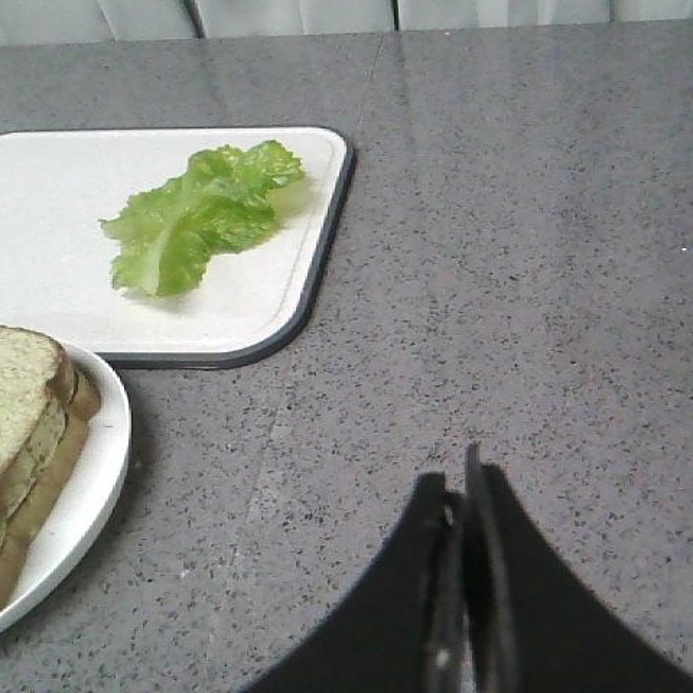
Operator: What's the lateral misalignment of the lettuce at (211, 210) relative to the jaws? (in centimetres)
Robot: The lateral offset of the lettuce at (211, 210) from the gripper fingertips is 15.6 cm to the left.
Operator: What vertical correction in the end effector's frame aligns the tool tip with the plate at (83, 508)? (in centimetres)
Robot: The up/down offset of the plate at (83, 508) from the tool axis, in the gripper frame, is 11.9 cm down.
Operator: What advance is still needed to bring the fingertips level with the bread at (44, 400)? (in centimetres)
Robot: The gripper's remaining advance to be level with the bread at (44, 400) is 19.6 cm.
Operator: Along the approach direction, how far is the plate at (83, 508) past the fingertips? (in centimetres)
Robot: The approach-axis offset between the TCP and the plate at (83, 508) is 17.7 cm.
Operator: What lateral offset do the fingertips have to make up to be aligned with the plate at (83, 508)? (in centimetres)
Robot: With respect to the gripper tips, the lateral displacement of the plate at (83, 508) is 17.0 cm to the left.
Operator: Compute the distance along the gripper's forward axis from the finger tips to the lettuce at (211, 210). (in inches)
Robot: The fingertips would draw level with the lettuce at (211, 210) after a forward move of 13.9 in.
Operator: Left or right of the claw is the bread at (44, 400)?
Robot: The bread at (44, 400) lies to the gripper's left.
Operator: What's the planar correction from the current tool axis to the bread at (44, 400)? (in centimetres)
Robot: The sideways and vertical offset from the gripper's axis to the bread at (44, 400) is 19.0 cm to the left and 7.4 cm down.
